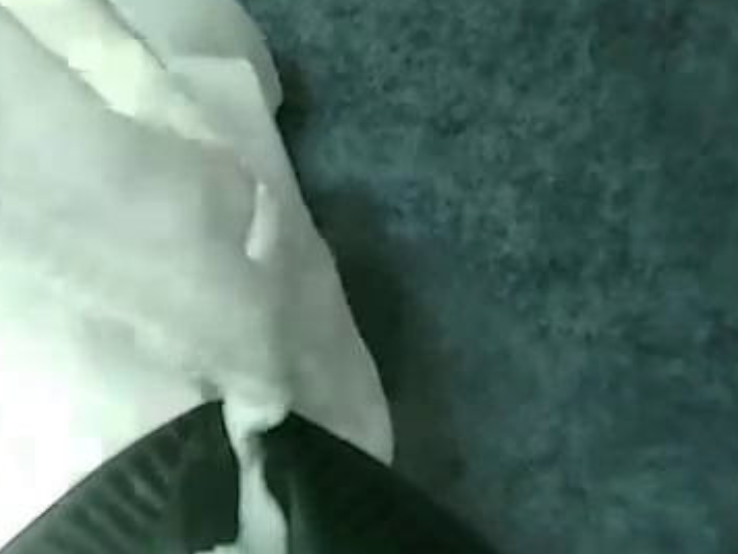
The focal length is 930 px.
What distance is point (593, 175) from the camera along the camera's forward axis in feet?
0.548

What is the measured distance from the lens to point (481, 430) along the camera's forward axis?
0.174 metres

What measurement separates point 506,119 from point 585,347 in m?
0.043

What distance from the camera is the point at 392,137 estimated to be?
0.170 meters

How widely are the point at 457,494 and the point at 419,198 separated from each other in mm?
55

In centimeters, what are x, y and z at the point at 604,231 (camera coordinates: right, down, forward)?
(4.1, -0.8, 16.8)

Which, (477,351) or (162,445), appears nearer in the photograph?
(162,445)

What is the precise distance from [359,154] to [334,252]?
0.73 inches

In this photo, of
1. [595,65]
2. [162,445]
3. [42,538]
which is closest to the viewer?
[42,538]

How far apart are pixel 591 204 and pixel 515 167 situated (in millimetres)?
15

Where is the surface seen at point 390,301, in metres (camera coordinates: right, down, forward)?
(0.004, 0.005, 0.173)

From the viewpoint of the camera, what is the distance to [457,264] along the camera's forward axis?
171 millimetres

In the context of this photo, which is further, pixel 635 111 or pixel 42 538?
pixel 635 111

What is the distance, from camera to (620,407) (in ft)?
0.560

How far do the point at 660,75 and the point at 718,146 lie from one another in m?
0.015

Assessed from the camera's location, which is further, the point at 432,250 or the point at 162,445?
the point at 432,250

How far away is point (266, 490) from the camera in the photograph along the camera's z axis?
0.124 m

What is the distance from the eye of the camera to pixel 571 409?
6.76 inches

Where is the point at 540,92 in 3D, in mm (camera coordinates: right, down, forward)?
(30, -32, 166)

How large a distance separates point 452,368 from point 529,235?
0.028 m

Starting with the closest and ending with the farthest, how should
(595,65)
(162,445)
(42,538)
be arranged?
(42,538) < (162,445) < (595,65)

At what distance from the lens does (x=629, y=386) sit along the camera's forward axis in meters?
0.170

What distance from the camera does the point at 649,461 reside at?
17.1cm
